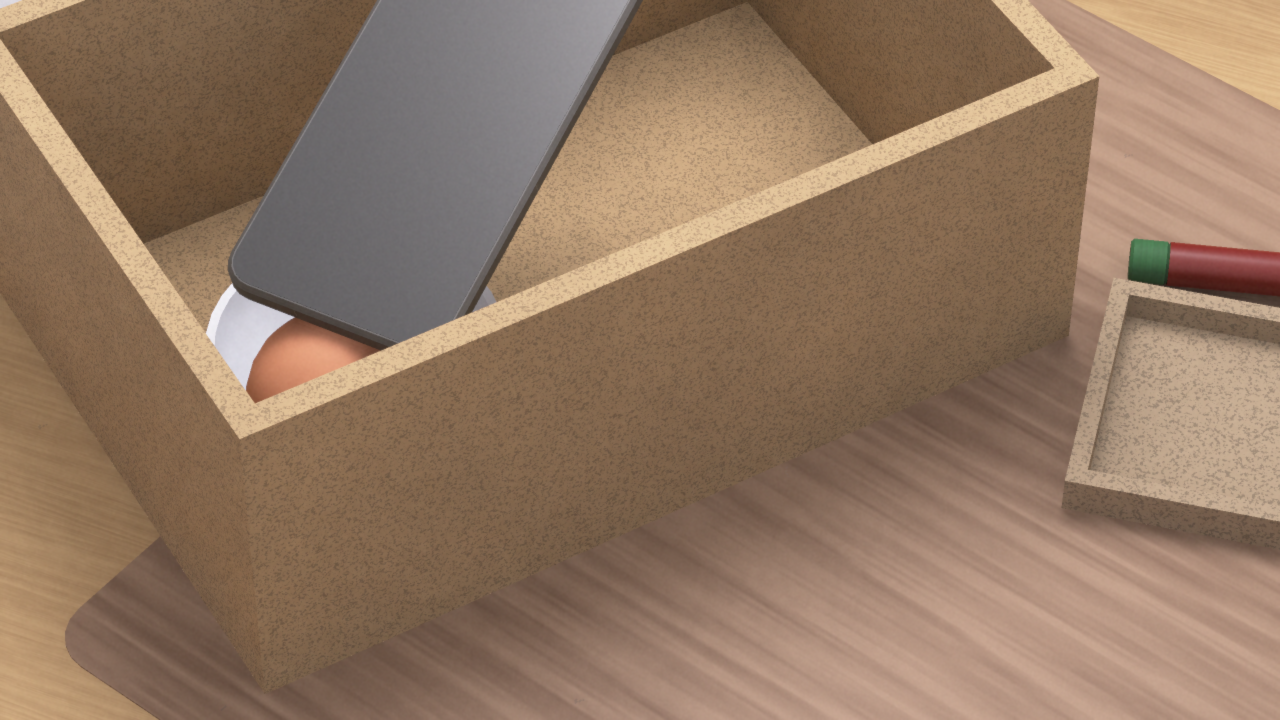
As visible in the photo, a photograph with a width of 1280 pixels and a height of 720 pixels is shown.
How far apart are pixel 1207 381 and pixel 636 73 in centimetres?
23.7

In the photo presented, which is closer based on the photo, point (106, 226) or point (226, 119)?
point (106, 226)

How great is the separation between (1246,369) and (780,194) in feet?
0.655

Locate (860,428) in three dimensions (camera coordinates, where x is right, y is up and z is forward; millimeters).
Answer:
(72, -22, 1382)

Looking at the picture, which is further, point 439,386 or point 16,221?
point 16,221

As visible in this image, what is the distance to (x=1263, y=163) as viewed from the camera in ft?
4.806

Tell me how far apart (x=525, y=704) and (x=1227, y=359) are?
0.270 m

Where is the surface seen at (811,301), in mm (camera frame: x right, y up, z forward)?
(54, 18, 1321)

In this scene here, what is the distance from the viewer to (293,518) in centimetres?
125.6

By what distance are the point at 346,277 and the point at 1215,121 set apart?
1.145ft

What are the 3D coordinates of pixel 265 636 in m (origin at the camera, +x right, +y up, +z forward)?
(-0.114, -0.084, 1.288)

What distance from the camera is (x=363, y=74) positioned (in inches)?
52.35

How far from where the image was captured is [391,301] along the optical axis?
129.0 cm

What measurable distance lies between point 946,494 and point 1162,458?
0.072m

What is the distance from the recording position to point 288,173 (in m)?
1.315

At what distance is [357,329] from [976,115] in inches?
7.98

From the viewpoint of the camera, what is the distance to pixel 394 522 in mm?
1284

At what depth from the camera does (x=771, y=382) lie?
133.8 centimetres

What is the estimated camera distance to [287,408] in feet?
4.024

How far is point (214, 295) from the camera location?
1416 millimetres
